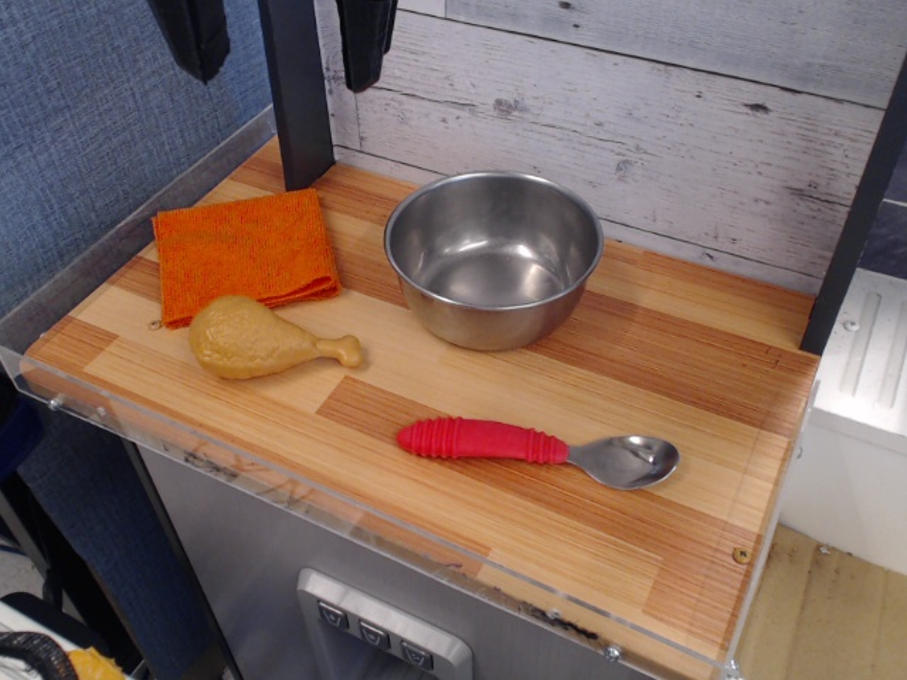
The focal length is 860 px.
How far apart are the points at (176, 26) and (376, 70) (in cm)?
6.5
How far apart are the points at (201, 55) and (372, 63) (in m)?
0.057
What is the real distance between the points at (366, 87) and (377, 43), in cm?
1.8
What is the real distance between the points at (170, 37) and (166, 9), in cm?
1.0
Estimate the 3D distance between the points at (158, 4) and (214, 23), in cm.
2.8
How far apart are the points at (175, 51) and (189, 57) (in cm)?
0.5
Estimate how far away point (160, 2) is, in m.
0.270
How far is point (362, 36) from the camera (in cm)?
27.3
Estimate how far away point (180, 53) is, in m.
0.284
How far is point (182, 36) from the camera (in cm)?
27.9
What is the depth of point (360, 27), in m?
0.271
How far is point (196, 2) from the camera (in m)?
0.277
